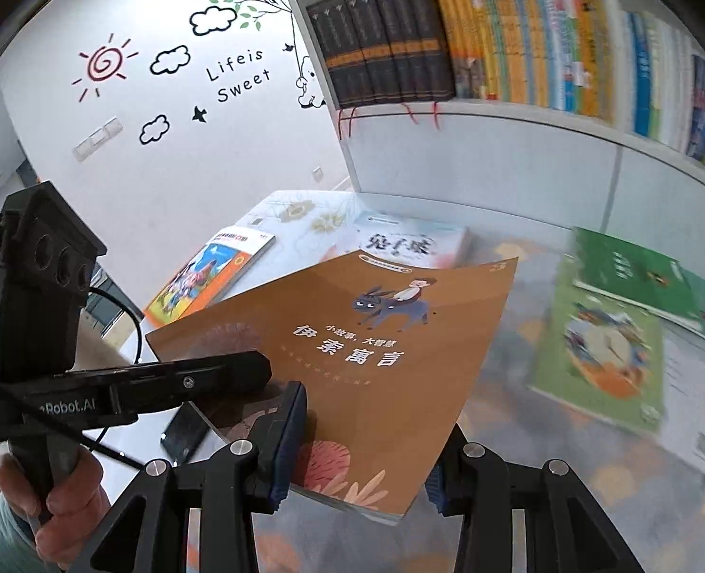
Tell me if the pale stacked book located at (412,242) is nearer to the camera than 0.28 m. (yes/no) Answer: no
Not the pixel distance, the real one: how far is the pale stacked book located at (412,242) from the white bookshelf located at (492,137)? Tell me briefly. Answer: Close to 0.217 m.
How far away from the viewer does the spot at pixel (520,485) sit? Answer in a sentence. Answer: It's about 0.057 m away.
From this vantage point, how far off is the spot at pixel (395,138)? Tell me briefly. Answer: Roughly 0.463 m.
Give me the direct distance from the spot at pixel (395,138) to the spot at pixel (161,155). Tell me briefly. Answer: Looks like 1.246 m.
